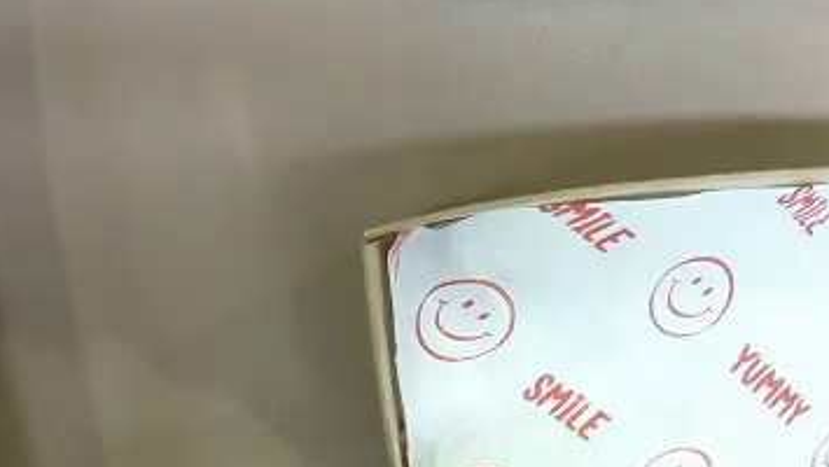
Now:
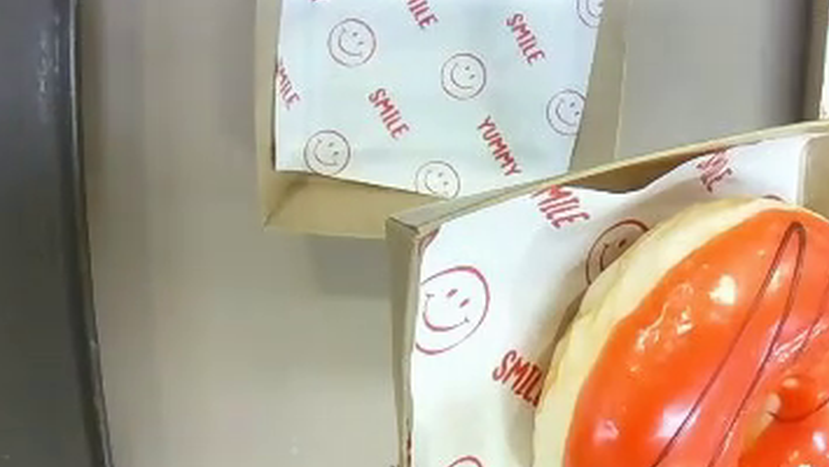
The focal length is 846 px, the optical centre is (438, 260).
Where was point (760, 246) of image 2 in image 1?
moved
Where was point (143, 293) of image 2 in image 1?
[12, 30]
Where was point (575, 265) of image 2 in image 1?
moved
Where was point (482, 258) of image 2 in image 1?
moved
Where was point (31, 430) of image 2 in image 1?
out of view
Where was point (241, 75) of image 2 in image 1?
out of view
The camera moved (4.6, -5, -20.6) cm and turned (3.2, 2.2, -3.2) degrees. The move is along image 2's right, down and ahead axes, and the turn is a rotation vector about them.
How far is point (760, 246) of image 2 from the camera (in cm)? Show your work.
In image 1: it moved, so can't triangulate
Depth by eye ≈ 15.3 cm
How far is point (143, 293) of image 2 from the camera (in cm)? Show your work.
In image 1: (12, 30)
Lens distortion: too large to triangulate
Depth by eye ≈ 33.4 cm
